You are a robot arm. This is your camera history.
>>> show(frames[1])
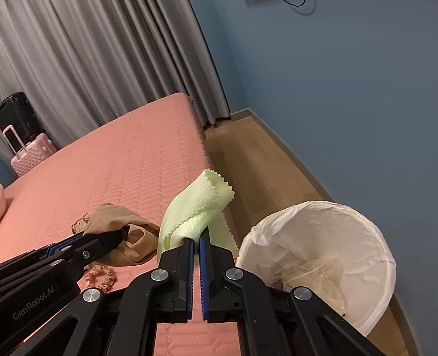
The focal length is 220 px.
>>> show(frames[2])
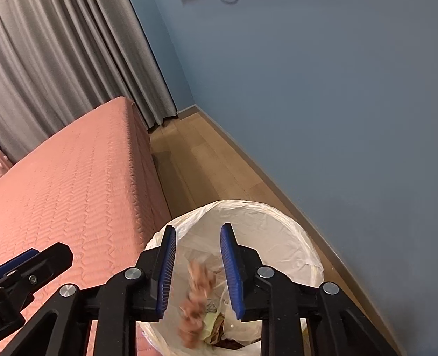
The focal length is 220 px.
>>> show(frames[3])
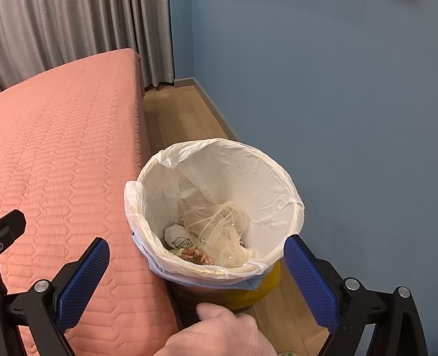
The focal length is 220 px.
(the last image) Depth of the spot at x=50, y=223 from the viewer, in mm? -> approx. 262 mm
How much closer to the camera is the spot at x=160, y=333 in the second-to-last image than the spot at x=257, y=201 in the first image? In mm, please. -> 892 mm
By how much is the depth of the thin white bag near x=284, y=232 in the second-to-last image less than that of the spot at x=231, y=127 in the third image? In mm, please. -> 895 mm
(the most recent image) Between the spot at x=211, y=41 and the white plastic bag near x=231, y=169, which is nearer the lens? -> the white plastic bag near x=231, y=169
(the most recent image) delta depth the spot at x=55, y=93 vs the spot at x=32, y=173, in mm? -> approx. 278 mm
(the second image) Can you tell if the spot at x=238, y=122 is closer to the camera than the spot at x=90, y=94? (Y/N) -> Y
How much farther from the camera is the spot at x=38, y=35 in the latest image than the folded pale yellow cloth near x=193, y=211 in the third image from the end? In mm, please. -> 805 mm
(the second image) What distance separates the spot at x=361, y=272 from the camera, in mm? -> approx. 537 mm
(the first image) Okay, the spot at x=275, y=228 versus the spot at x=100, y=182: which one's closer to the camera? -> the spot at x=275, y=228
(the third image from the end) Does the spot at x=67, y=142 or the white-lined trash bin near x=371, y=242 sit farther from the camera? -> the spot at x=67, y=142
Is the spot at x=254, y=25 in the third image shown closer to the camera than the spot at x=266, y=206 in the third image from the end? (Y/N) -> Y
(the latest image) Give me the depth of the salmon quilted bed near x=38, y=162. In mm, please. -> approx. 354 mm
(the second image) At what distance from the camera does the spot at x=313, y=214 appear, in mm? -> approx. 740 mm
